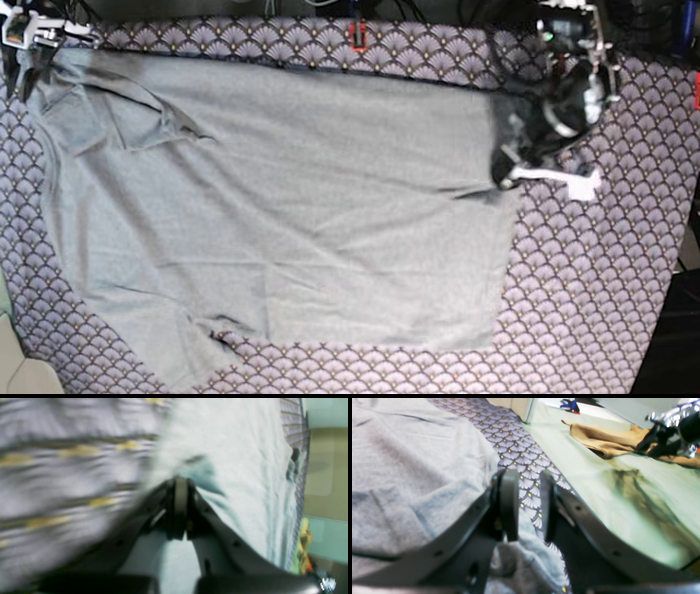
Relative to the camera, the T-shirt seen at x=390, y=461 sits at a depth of 24 centimeters.
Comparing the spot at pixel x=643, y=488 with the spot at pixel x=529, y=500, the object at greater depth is the spot at pixel x=643, y=488.
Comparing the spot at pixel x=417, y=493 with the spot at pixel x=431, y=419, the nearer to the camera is the spot at pixel x=417, y=493.
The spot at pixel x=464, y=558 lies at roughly 7 centimeters from the camera.
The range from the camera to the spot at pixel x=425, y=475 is 24 centimeters.
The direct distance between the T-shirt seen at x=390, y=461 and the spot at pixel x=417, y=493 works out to 8 centimeters.
